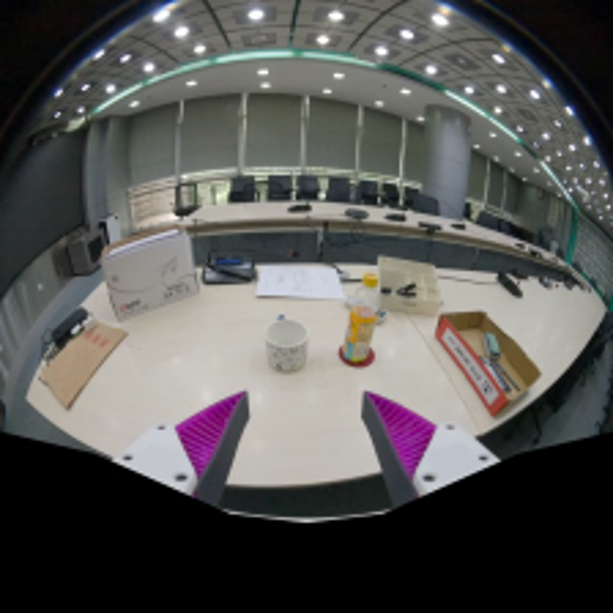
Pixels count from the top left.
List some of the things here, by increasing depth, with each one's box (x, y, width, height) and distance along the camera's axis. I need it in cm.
1. red cardboard box: [435, 312, 107, 104]; 38.1 cm
2. orange juice bottle: [342, 304, 36, 60]; 47.7 cm
3. white patterned mug: [265, 317, 44, 55]; 57.1 cm
4. white cardboard box: [101, 227, 99, 93]; 62.2 cm
5. white paper sheet: [257, 265, 88, 36]; 85.2 cm
6. black office chair: [476, 211, 25, 19]; 296.4 cm
7. black office chair: [413, 194, 28, 22]; 320.4 cm
8. black office chair: [227, 175, 33, 28]; 434.2 cm
9. black office chair: [268, 175, 25, 25]; 440.6 cm
10. black office chair: [326, 178, 24, 25]; 474.0 cm
11. black office chair: [296, 175, 24, 25]; 474.0 cm
12. black office chair: [356, 181, 22, 24]; 519.8 cm
13. black office chair: [380, 183, 20, 25]; 551.3 cm

